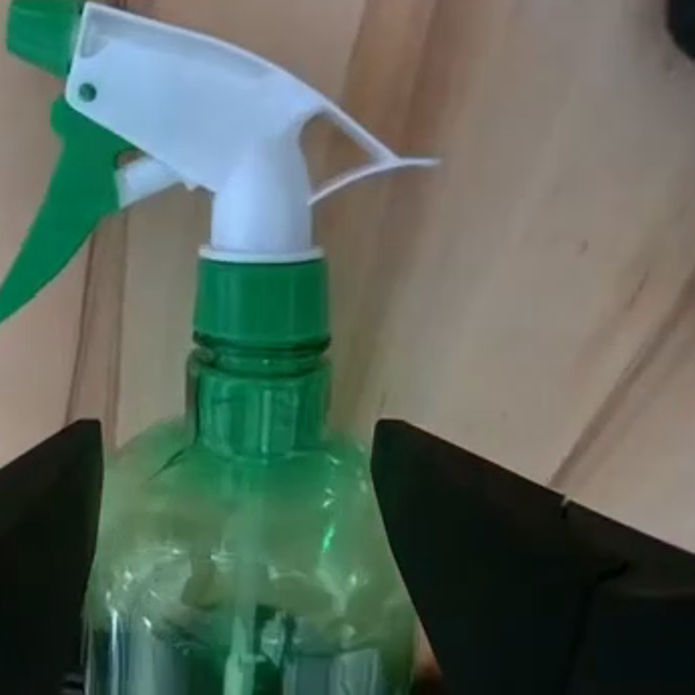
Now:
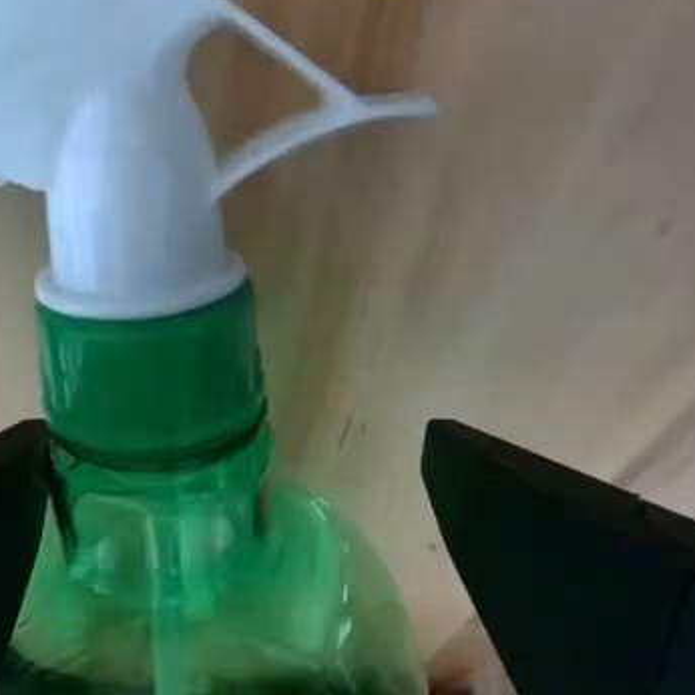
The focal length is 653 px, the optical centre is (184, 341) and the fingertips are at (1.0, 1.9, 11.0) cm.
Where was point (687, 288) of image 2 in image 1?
[598, 292]
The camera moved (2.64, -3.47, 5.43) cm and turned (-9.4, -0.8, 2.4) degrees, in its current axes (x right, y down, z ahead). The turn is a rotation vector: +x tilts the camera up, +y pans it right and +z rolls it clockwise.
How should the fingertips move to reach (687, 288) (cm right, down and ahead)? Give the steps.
In image 1: (598, 292)
Lens distortion: small
Corrected for the turn = (598, 292) rotated by (9.4, 0.8, -2.4) degrees = (618, 163)
Parallax in y = 163 - 288 = -125 px
Pixels from centre = 163 - 341 = -178 px
Depth = (focal length · move down - pixels from centre · move ahead) / parallax = (653 · (-3.47) - (-178) · 5.43) / (-125) = (-2265.91 - (-966.54)) / (-125) = -1299.37 / (-125) = 10.4 cm
Right of the camera = (x - centre x) · depth / focal length = (687 - 184) · 10.4 / 653 = 8.0 cm
Down from the camera = (y - centre y) · depth / focal length = (288 - 341) · 10.4 / 653 = -0.8 cm
Offset = (right, down, depth) - fingertips = (8.0, -0.8, 10.4) - (1.0, 1.9, 11.0) = (7.0, -2.7, -0.6) cm
Is that point where the fingertips would close? no
